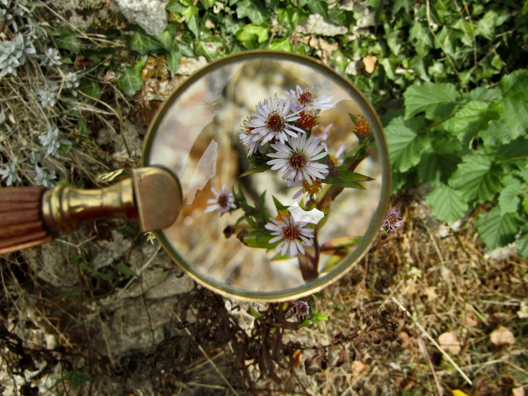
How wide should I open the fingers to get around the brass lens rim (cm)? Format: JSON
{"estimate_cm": 10.2}
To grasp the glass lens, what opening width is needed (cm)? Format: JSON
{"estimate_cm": 10.5}
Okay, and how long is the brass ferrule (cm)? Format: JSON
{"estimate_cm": 3.2}
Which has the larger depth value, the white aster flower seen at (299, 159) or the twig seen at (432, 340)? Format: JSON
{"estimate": "twig"}
